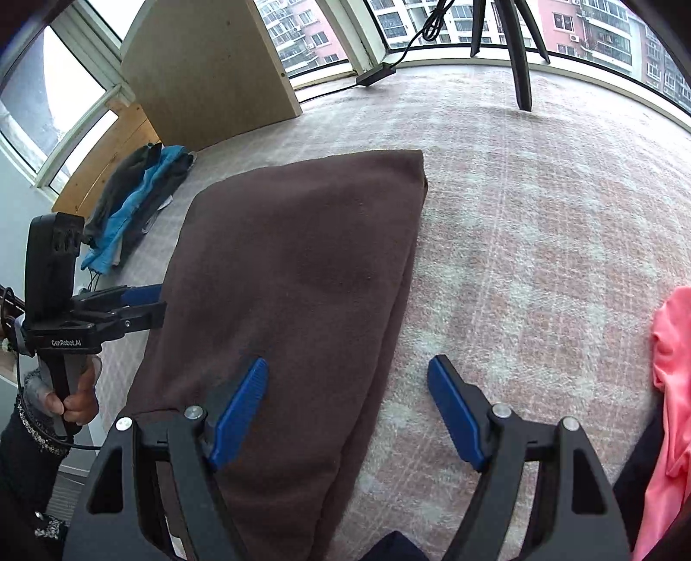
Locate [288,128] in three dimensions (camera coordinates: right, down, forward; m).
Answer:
(-0.093, -0.253, 0.358)

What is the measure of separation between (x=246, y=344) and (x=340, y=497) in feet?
0.314

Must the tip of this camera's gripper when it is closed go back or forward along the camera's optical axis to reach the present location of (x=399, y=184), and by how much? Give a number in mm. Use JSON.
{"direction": "forward", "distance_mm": 33}

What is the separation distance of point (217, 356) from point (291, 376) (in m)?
0.051

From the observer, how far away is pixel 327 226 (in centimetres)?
15.4

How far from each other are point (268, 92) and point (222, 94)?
3.73 inches

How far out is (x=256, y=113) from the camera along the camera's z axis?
1.190 ft

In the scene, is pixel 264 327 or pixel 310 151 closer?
pixel 264 327

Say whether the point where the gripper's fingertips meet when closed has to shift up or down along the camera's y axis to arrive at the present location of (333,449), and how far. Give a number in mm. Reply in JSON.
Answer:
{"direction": "down", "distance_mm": 36}

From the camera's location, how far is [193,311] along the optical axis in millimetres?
149

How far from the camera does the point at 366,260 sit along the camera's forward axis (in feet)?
0.467

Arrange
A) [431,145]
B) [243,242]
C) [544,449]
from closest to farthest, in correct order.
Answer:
1. [544,449]
2. [243,242]
3. [431,145]

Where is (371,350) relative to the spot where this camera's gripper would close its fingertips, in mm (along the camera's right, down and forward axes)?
(10, -7, -6)

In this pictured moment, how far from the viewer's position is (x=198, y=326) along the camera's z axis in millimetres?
147

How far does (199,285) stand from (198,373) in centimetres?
5.6

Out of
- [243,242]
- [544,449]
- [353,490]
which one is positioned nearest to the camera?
[544,449]

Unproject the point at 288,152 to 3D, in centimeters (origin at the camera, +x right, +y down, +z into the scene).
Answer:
(-7.7, -17.9, 31.0)

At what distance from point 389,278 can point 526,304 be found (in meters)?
0.086

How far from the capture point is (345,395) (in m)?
0.116

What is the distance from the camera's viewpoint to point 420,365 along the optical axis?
135 mm

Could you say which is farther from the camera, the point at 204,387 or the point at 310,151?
the point at 310,151

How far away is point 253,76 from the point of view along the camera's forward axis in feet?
0.958

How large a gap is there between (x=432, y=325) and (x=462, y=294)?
27mm

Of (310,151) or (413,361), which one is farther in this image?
(310,151)

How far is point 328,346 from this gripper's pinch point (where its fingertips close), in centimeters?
1.4

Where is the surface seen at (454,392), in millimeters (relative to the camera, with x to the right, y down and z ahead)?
(39, 37, 85)

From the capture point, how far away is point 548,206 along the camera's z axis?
154 mm
